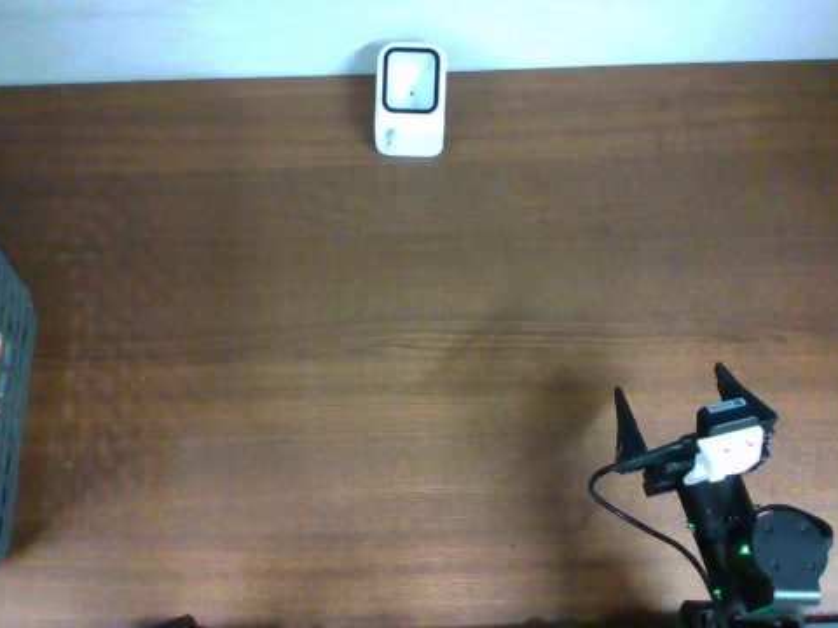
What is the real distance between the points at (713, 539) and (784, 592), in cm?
9.9
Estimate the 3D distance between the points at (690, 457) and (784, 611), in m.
0.14
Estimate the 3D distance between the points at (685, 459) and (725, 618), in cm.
13.3
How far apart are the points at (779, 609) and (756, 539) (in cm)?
6.8
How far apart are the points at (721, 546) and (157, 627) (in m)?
0.49
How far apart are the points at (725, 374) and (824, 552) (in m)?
0.20
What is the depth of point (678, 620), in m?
0.71
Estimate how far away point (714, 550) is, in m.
0.68
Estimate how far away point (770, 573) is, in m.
0.59
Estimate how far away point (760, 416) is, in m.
0.71
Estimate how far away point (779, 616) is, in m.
0.65
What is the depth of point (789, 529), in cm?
60.2
